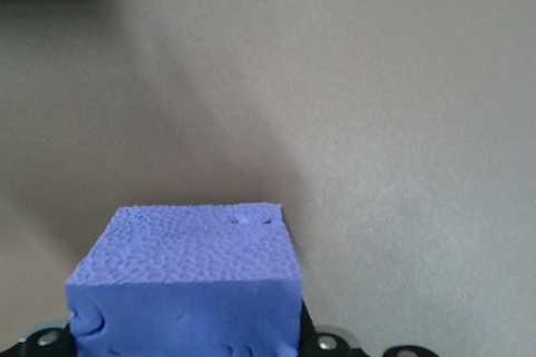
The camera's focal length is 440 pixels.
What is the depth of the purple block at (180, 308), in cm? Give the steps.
Actual size ~ 5.8 cm
Edges: (71, 308), (300, 308)
Size in pixels = 300 - 71 = 229 px
Distance from the camera = focal length * actual size / size in pixels = 440 * 5.8 / 229 = 11.1 cm
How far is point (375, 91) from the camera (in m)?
0.160
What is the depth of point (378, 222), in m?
0.169
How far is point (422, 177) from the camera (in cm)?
16.5
